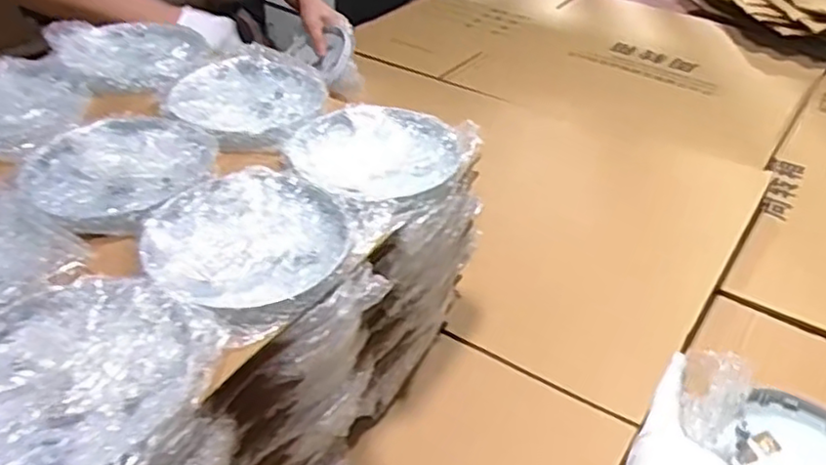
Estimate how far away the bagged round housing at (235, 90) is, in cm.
59.9
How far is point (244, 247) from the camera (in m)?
0.445
